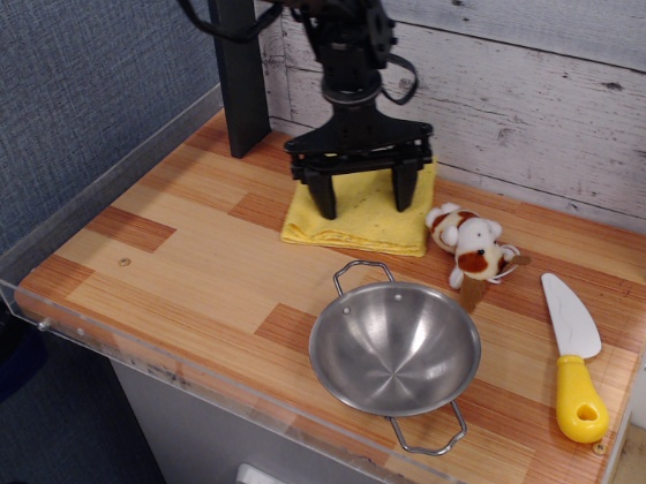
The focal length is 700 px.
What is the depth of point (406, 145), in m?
0.49
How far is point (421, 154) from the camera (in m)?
0.50
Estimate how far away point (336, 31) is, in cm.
43.3
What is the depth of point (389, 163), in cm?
50.4
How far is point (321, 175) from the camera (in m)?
0.50
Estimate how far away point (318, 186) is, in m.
0.50
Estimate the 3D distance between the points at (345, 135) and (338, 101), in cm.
3.3
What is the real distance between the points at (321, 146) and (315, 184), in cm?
2.9
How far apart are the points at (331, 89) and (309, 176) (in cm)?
7.0
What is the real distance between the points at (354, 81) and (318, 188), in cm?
9.2
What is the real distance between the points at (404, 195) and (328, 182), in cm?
5.8
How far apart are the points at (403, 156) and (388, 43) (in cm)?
8.3
